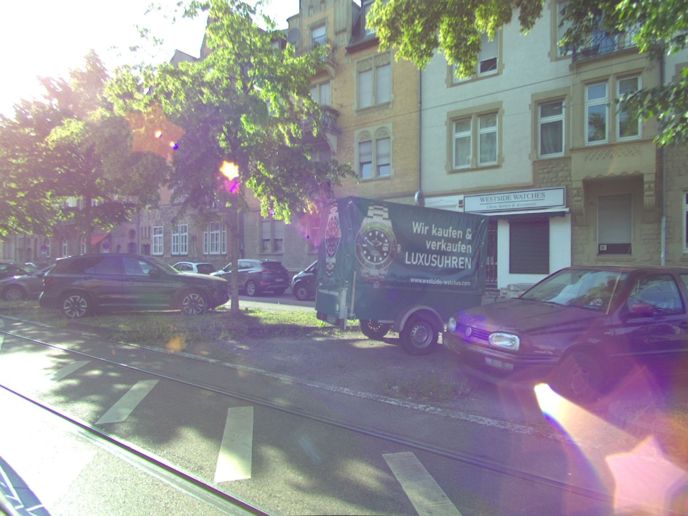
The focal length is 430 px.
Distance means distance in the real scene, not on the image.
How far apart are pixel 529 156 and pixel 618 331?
13.6 meters

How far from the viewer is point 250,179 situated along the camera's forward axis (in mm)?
8780

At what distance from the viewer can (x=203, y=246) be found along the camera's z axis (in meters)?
27.8

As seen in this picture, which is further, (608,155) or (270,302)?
(270,302)

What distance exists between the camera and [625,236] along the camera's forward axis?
1472cm

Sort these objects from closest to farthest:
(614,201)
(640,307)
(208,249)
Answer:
(640,307)
(614,201)
(208,249)

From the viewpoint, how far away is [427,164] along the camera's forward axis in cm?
1881

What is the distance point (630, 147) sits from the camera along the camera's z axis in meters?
13.6

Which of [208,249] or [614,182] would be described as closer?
[614,182]

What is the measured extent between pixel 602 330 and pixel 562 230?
503 inches

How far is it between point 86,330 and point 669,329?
387 inches

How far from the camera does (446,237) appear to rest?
6.86 meters

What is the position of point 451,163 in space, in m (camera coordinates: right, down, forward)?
(4.55, -3.90, 18.24)

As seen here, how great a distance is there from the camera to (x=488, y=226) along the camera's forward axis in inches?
281

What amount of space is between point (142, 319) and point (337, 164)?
572cm

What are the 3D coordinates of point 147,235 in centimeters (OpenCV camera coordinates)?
(-1482, -163, 3215)

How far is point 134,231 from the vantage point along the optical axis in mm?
33220

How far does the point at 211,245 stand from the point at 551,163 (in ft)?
66.0

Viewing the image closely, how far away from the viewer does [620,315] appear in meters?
4.28

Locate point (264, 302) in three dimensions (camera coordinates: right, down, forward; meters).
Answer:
(-3.12, 1.70, 16.72)

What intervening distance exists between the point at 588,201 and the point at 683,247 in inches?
120

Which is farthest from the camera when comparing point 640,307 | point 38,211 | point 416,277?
point 38,211

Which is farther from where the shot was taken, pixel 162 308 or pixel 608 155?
pixel 608 155
